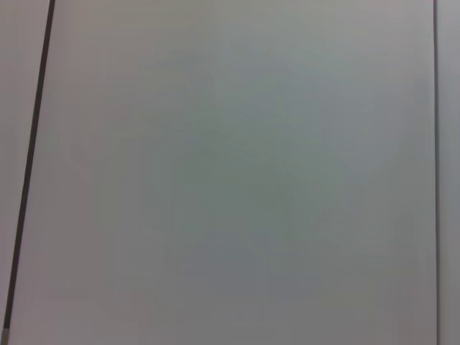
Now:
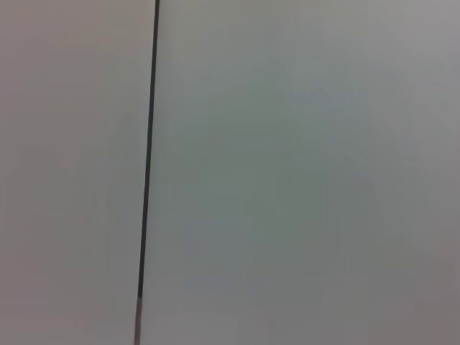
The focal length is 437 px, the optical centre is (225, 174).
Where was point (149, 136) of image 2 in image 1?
[35, 117]
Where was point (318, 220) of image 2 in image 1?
[232, 231]
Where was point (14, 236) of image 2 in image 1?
out of view
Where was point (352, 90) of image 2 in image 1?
[278, 91]
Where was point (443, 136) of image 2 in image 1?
[361, 150]
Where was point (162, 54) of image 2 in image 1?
[60, 17]
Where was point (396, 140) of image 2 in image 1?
[317, 150]
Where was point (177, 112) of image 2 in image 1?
[75, 91]
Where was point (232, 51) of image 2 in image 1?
[149, 27]
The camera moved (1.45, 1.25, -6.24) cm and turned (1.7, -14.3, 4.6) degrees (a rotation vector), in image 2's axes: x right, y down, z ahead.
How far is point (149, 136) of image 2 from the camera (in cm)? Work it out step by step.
Match in image 1: (35, 117)
Lens distortion: small
Without the rotation = (35, 117) rotated by (-1.7, 14.3, -4.6) degrees = (151, 144)
Shift in y = 144 − 136 = 8 px, too small to triangulate
Depth ≈ 43.9 cm
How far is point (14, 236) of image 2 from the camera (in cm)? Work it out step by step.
Match in image 1: out of view, so can't triangulate
Depth ≈ 36.5 cm
